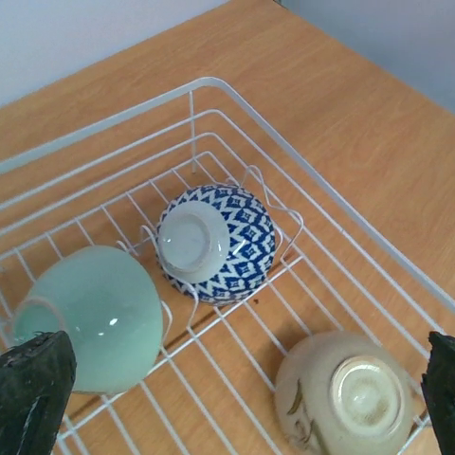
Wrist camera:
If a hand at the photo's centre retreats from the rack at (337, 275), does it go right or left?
Left.
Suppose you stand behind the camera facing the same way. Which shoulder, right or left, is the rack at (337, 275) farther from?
Left.
